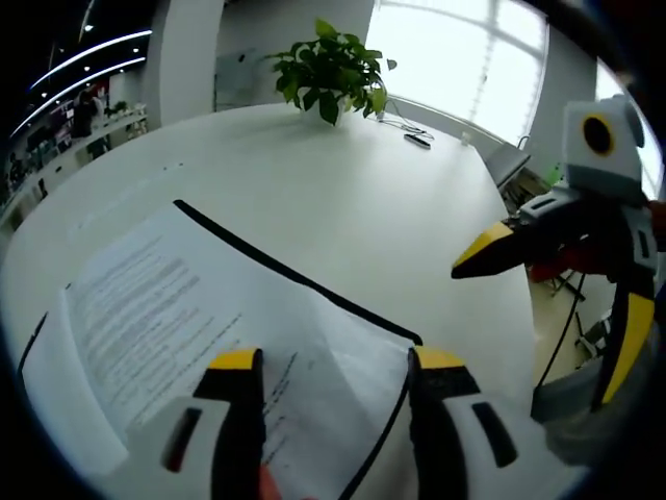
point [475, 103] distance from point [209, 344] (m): 2.374
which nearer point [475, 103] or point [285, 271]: point [285, 271]
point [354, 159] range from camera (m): 0.409
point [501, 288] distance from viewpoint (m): 0.208
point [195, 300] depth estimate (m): 0.134
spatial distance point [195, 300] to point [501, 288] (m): 0.313
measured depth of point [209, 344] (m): 0.114
